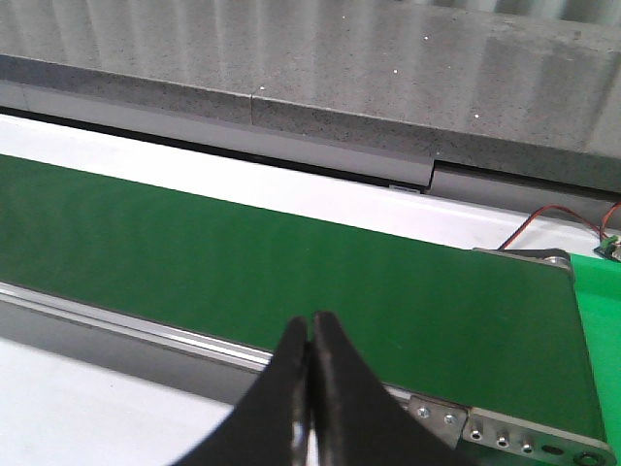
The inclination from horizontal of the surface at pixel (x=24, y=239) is 2°.
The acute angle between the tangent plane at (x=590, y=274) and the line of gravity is 20°.
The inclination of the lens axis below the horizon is 38°.
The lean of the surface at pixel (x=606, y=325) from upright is 89°.
